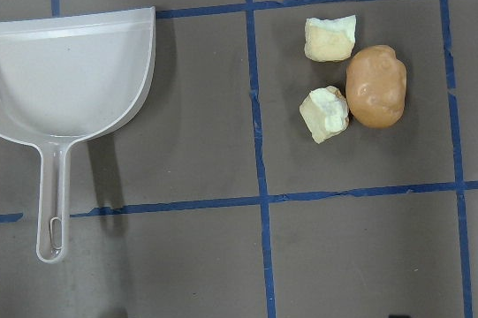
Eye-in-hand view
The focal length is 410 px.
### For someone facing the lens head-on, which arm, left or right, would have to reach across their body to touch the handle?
Left.

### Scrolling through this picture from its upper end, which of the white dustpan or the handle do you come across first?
The white dustpan.

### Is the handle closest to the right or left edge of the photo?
Left.

